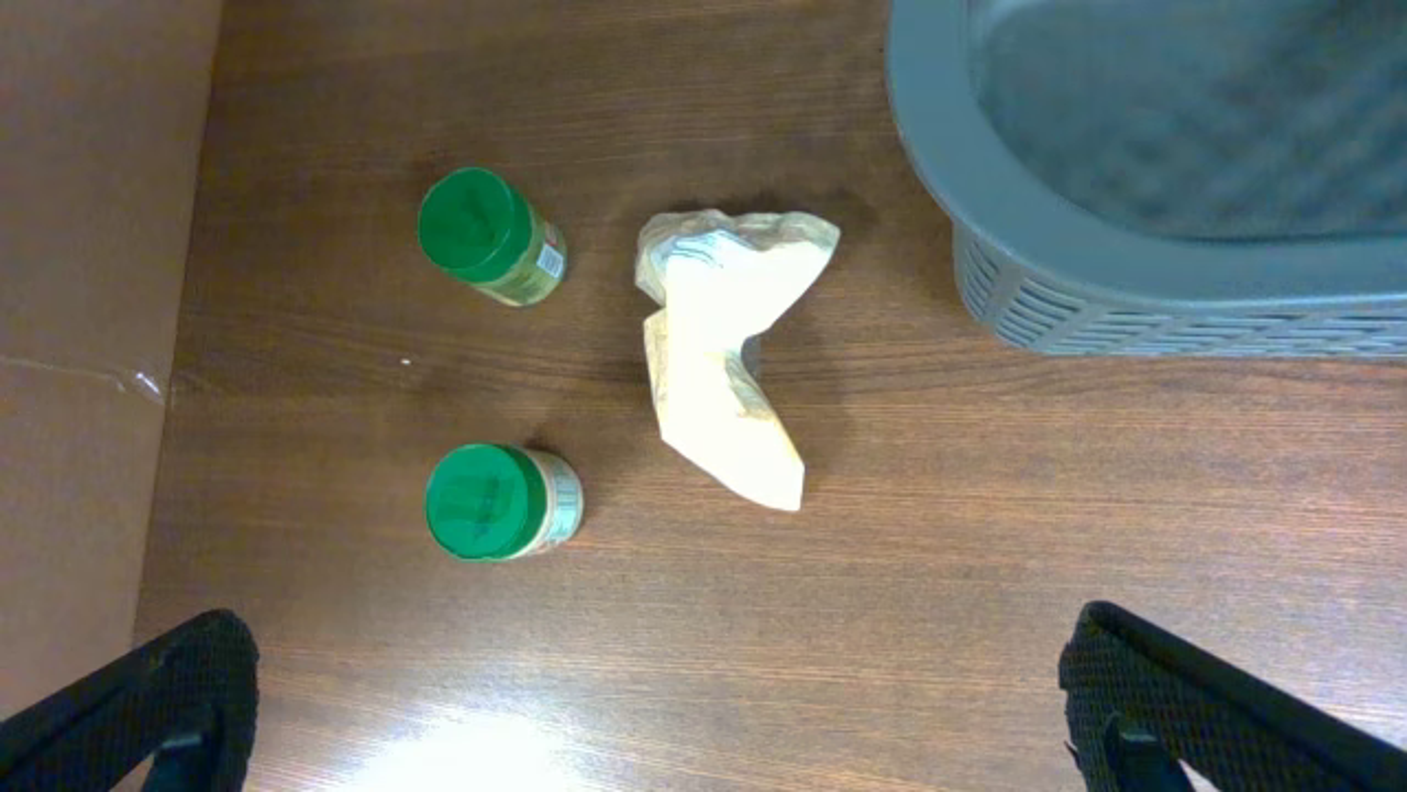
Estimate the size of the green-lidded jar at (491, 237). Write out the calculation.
True size ~ 9.8 cm
Opposite edges: (429, 191), (555, 286)
Size in the image = sqrt((555 - 429)**2 + (286 - 191)**2) = 158 px
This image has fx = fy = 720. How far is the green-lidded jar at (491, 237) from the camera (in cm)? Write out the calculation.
Depth = focal length * true size / size in the image = 720 * 9.8 / 158 = 44.7 cm
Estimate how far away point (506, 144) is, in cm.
52.9
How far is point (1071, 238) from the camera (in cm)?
17.9
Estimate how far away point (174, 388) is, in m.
0.567
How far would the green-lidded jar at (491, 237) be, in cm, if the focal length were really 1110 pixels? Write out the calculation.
Depth = focal length * true size / size in the image = 1110 * 9.8 / 158 = 68.8 cm
